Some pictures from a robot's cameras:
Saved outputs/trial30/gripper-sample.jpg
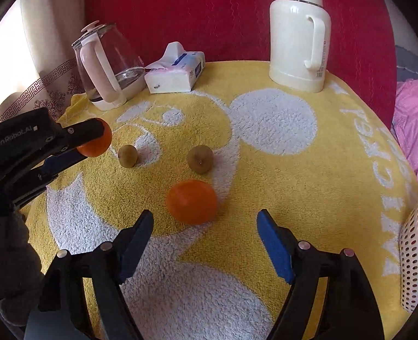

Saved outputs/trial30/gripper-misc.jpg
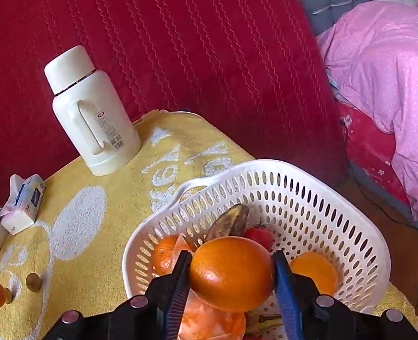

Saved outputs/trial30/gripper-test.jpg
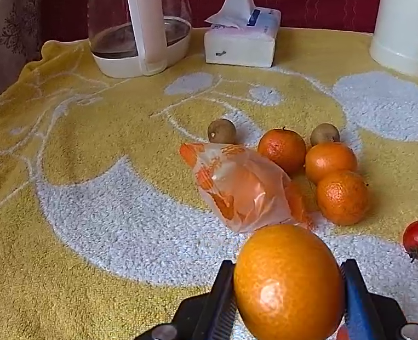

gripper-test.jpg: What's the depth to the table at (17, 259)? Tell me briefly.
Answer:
8.9 inches.
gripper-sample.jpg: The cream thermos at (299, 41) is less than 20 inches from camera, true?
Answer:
Yes.
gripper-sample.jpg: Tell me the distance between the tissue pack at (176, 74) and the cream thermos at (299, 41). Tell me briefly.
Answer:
That's roughly 8.9 inches.
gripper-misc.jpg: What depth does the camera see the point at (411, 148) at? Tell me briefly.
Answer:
It's about 25.0 inches away.
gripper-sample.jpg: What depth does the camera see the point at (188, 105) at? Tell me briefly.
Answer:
About 9.6 inches.
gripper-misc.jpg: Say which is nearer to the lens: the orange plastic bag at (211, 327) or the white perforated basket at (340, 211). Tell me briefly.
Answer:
The orange plastic bag, I think.
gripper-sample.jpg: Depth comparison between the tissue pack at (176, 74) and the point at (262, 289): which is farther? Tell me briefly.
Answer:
That would be the tissue pack at (176, 74).
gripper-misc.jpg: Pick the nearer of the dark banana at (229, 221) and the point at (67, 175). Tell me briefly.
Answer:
Pretty sure it's the dark banana at (229, 221).
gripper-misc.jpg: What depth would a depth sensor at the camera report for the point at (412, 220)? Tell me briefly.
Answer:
Around 28.3 inches.
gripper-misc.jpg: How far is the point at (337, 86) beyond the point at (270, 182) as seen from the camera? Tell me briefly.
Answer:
About 31.7 inches further away.
